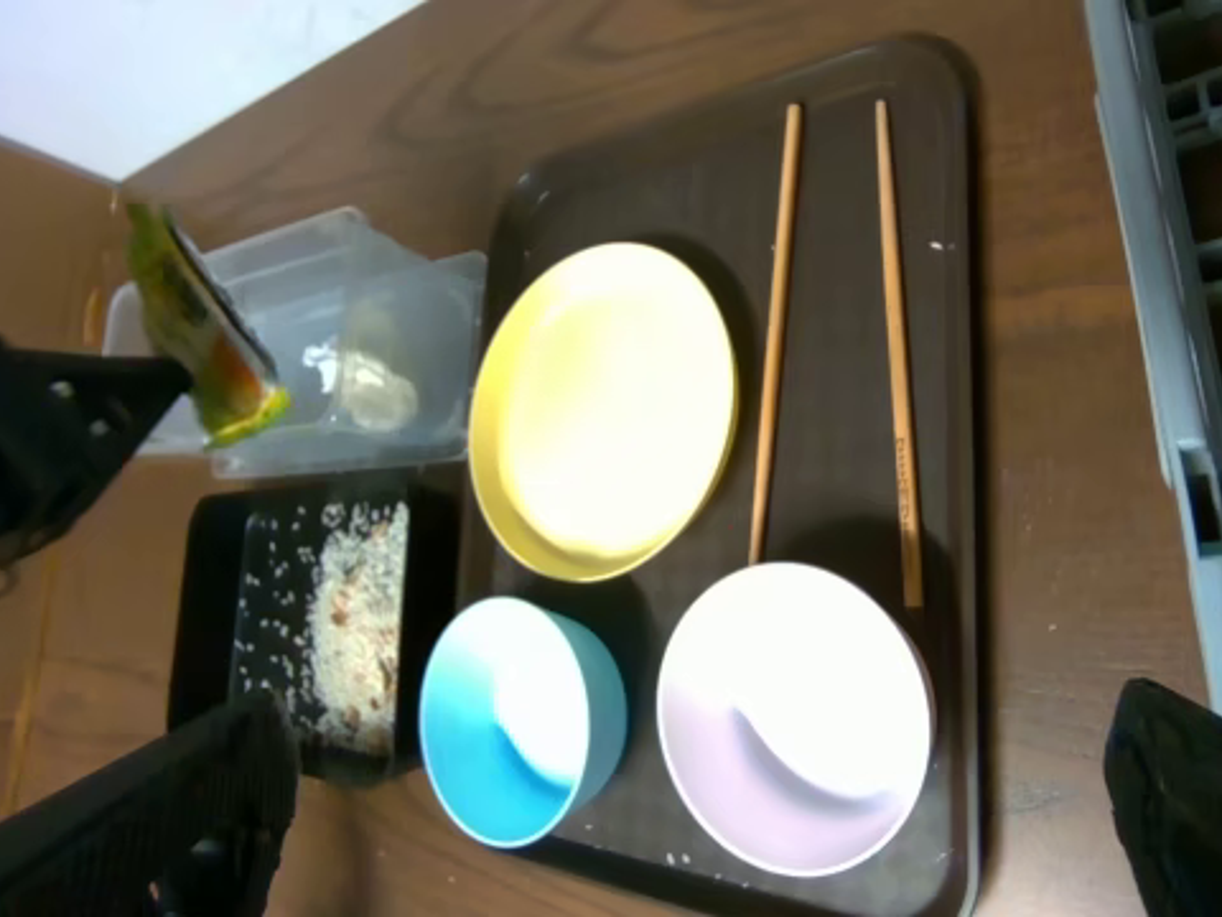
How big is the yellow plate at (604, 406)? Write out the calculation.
Real size ≈ 18.1 cm
Edges: (602, 245), (602, 576)
Size in the image = 576 − 245 = 331 px
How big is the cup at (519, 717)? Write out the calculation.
Real size ≈ 12.2 cm
Edges: (463, 830), (569, 619)
Size in the image = √((569 − 463)² + (830 − 619)²) = 236 px
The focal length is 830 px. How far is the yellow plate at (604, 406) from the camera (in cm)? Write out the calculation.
Distance = focal length × real size ÷ size in the image = 830 × 18.1 ÷ 331 = 45.4 cm
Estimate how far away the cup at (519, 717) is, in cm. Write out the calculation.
Distance = focal length × real size ÷ size in the image = 830 × 12.2 ÷ 236 = 42.9 cm
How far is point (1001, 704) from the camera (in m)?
0.325
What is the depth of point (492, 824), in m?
0.416
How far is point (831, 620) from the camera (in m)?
0.344
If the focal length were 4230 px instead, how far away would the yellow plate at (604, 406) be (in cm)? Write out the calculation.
Distance = focal length × real size ÷ size in the image = 4230 × 18.1 ÷ 331 = 231.3 cm
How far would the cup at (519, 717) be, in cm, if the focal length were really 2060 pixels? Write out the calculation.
Distance = focal length × real size ÷ size in the image = 2060 × 12.2 ÷ 236 = 106.5 cm
